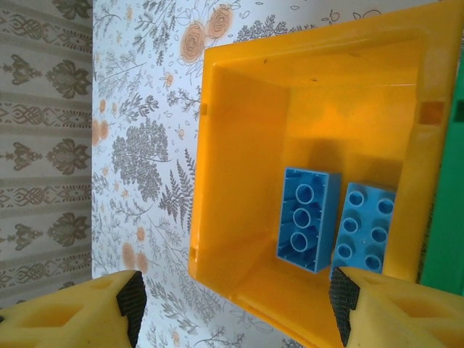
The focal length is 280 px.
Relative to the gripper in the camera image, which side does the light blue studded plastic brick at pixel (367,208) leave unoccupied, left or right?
left
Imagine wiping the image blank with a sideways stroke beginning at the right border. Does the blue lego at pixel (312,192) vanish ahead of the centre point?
yes
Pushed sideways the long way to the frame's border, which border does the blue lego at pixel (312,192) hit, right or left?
left
